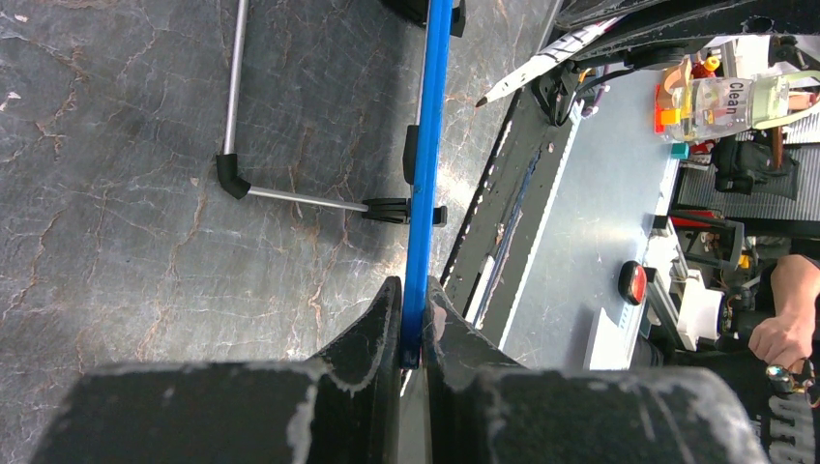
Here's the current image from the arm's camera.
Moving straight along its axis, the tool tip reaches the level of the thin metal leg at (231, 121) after 11 cm.
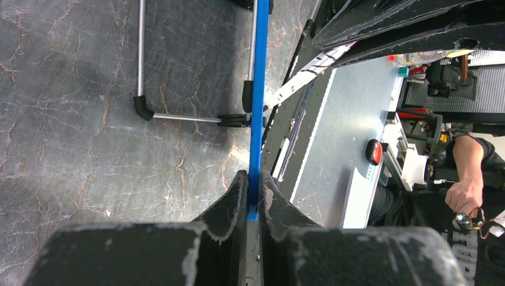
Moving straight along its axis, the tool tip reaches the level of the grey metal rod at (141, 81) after 12 cm.
